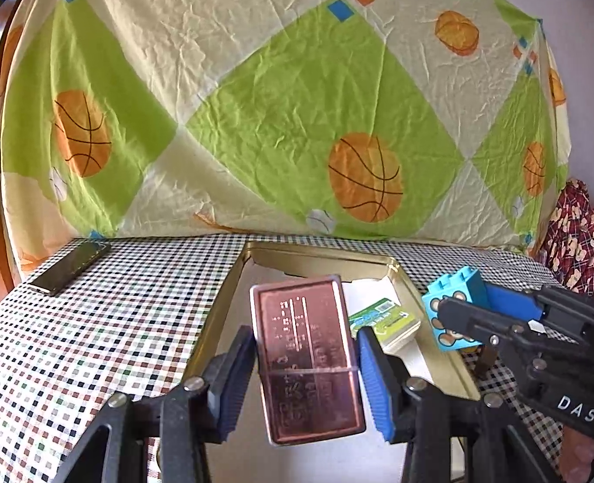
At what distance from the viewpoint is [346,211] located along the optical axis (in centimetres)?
46.4

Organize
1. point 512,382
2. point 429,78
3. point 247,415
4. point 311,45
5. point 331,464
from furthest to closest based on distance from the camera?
point 429,78
point 311,45
point 512,382
point 247,415
point 331,464

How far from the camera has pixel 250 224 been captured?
1.557 ft

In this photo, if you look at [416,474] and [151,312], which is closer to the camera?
[416,474]

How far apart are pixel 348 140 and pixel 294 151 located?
0.092m

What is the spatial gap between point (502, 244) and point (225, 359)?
75.5 cm

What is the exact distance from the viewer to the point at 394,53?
14.39 inches

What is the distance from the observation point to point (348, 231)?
1.644 feet

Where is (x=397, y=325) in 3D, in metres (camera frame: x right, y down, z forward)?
(0.093, 0.076, 0.226)

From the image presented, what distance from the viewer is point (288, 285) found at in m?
0.117

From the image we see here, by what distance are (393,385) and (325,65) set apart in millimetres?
436

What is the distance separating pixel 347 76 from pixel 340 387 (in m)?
0.435

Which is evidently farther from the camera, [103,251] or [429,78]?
[429,78]

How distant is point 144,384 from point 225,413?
155 millimetres

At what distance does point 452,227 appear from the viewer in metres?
0.522

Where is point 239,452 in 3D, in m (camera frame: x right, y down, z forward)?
(-0.037, 0.128, 0.123)

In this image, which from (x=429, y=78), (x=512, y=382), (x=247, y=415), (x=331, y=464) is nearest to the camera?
(x=331, y=464)

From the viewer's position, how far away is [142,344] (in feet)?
0.679

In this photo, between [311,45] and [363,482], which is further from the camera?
[311,45]

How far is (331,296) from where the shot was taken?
4.50 inches

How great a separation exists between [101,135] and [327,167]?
0.390 metres

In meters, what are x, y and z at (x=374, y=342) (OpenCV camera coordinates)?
(0.031, 0.040, 0.098)

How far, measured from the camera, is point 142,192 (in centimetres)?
39.1
